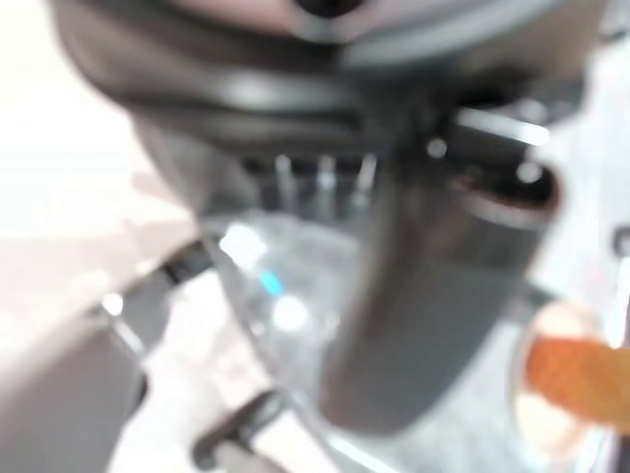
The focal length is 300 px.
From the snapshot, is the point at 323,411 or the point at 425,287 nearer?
the point at 425,287

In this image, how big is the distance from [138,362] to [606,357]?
1.311 ft

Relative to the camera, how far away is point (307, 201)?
128 millimetres

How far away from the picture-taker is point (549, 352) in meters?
0.319

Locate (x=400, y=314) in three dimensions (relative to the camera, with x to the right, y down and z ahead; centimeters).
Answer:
(1.6, 1.5, 6.6)

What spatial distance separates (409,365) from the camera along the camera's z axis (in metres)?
0.071

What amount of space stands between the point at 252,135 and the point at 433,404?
0.074 m

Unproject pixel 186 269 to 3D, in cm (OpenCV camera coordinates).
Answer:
(-23.1, 3.6, 48.5)

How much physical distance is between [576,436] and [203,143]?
0.488 meters

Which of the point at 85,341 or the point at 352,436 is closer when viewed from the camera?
the point at 352,436

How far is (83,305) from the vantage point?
1.441 ft

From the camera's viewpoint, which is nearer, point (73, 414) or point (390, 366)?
point (390, 366)

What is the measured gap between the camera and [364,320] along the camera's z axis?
0.073 metres

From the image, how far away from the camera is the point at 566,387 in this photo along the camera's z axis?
0.299m

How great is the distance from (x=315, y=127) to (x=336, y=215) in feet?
0.295

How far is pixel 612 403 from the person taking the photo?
10.54 inches

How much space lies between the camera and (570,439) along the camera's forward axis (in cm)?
34.1
